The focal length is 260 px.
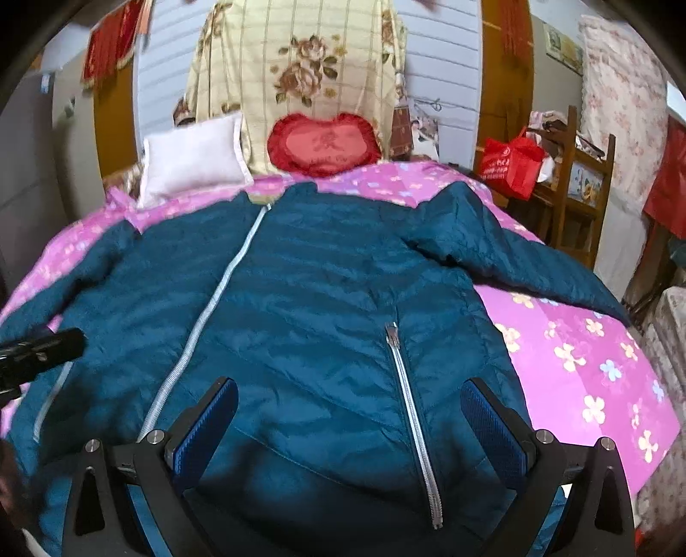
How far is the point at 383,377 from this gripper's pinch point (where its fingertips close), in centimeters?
6.3

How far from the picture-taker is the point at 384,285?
0.878 feet

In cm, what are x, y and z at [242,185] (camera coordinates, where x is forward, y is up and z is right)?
(75.9, 38.8, -34.0)

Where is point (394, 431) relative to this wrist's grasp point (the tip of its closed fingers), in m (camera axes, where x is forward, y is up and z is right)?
(0.021, -0.044, 0.029)

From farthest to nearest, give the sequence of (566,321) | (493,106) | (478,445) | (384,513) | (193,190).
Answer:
(493,106)
(193,190)
(566,321)
(478,445)
(384,513)

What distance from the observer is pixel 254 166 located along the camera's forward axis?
90.6 cm

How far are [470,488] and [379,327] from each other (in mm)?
147

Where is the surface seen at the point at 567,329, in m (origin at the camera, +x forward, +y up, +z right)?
(0.245, -0.033, 0.279)

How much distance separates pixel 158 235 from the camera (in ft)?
1.247

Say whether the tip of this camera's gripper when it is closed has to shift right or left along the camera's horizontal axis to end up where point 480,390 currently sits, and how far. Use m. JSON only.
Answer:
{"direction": "right", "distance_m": 0.056}

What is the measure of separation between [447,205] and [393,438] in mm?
310

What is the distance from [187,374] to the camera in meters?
0.170

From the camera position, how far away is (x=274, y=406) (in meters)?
0.157

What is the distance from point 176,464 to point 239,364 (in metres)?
0.132

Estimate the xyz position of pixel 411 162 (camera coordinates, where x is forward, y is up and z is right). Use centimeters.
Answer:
(91.8, 55.8, 26.1)

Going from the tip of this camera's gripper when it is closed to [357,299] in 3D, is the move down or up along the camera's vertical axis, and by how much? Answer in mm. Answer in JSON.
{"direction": "up", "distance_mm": 41}

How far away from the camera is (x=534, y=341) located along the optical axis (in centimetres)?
23.2

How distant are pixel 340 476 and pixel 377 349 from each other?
0.104m

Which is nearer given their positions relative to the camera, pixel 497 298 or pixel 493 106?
pixel 497 298

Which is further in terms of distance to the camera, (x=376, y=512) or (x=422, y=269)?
(x=422, y=269)

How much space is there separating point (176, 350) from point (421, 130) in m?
1.268

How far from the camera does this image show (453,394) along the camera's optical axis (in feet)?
0.555

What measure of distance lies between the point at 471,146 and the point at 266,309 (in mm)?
1340

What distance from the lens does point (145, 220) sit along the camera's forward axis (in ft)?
1.791

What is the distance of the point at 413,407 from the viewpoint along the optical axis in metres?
0.165

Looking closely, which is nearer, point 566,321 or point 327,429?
point 327,429

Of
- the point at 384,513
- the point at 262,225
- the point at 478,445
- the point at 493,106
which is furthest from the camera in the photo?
the point at 493,106
